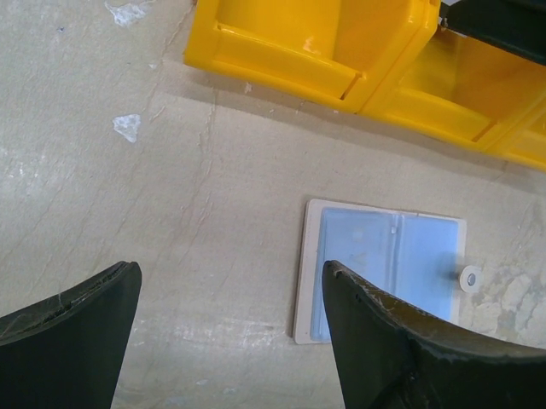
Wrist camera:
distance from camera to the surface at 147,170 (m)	0.224
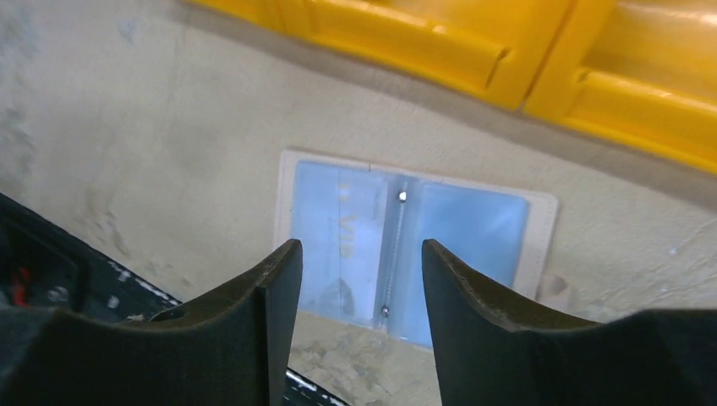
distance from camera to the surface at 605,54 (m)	0.167
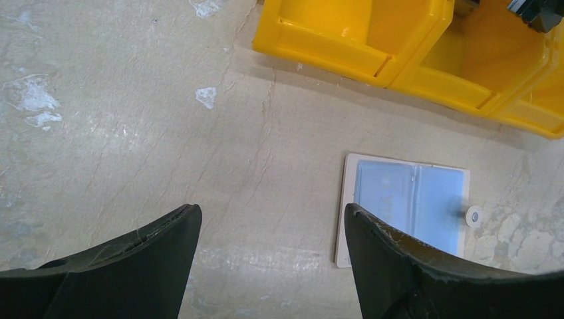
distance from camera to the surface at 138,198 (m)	0.208
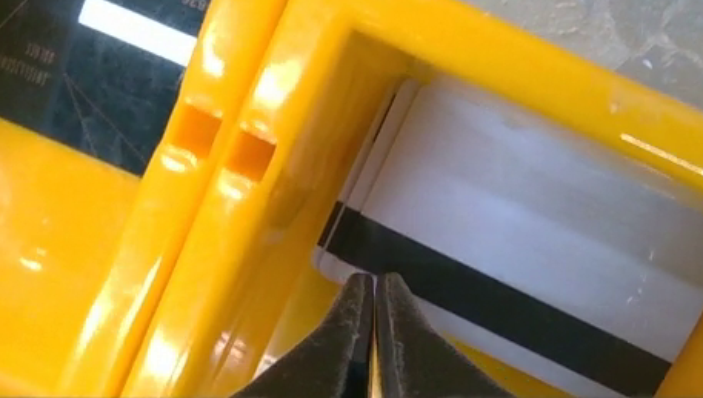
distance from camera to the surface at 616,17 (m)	0.168
